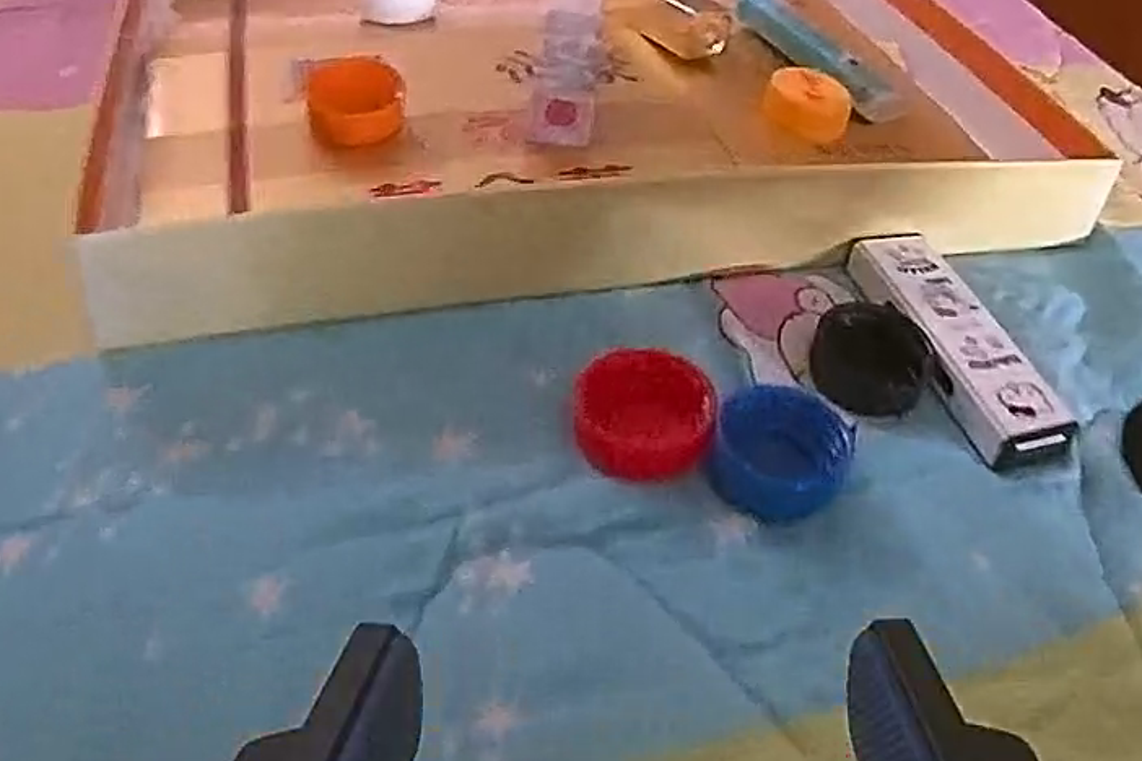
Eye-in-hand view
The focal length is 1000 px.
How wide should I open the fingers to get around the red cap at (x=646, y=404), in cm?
3.0 cm.

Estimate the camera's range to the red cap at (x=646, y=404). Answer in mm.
216 mm.

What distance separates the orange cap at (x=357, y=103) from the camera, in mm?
282 mm.

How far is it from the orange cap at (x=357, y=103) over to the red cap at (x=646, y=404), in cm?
13.9 cm.

